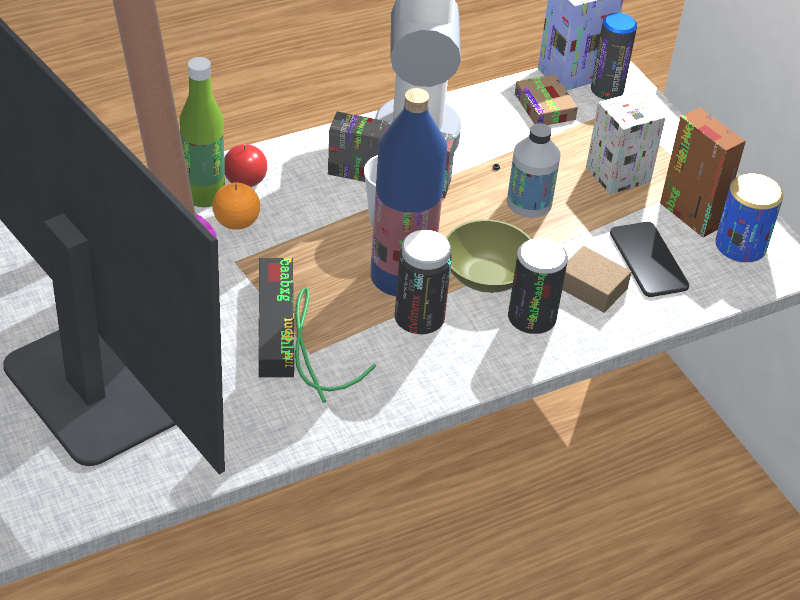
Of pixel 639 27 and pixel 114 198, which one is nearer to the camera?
pixel 114 198

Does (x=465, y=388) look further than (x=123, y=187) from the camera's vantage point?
Yes

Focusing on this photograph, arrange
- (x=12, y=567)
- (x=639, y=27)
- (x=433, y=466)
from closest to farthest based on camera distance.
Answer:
(x=12, y=567) → (x=433, y=466) → (x=639, y=27)

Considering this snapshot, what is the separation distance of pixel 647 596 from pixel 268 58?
62.46 inches

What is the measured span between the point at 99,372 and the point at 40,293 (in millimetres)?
228

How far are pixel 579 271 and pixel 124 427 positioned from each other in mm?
651

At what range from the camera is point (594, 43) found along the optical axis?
2435 millimetres

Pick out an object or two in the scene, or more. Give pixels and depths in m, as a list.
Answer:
- phone [649,259]: 2.202 m
- monitor [106,277]: 1.775 m

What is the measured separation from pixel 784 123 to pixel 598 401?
0.676 metres

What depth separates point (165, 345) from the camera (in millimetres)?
1711

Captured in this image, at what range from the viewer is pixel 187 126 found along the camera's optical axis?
213.9 centimetres

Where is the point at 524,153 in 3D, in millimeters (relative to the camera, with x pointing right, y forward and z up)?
(175, 2198, 206)

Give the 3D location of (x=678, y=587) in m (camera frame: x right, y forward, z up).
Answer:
(0.462, 2.595, -0.477)

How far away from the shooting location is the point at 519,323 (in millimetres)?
2086

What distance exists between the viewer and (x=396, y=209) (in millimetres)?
2021

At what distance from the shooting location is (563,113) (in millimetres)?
2407

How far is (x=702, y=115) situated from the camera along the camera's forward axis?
7.181 feet

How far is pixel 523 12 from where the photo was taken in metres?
3.737
